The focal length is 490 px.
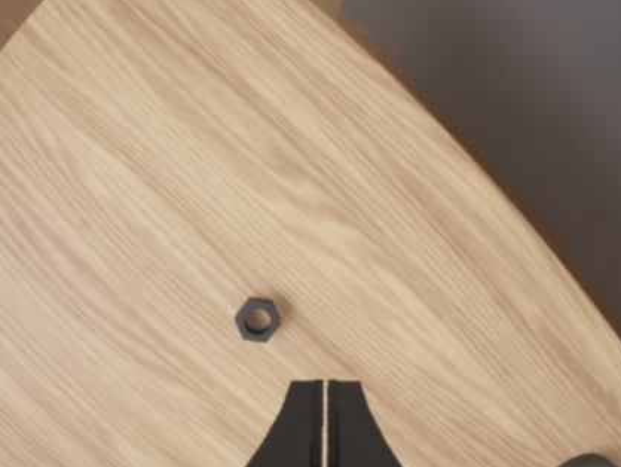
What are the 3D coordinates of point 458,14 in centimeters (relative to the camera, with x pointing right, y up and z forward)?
(25.6, 38.7, 78.4)

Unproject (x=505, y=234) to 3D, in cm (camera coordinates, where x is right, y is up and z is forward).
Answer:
(13.4, 0.0, 32.1)

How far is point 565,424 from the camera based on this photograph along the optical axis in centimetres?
33.7

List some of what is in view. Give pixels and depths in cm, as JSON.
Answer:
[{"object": "nut", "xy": [251, 332], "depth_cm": 30.7}]

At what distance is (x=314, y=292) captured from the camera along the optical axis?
0.317 m

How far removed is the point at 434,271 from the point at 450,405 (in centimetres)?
9.9

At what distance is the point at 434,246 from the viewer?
31.9 centimetres

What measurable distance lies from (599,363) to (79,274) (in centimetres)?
39.1

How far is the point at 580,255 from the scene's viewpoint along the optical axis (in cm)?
119.1

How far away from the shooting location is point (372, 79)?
0.308 m

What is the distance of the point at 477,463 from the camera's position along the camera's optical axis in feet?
1.097

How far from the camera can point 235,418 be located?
32.1cm

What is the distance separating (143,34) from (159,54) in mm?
19

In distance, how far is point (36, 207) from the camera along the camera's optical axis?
0.302m
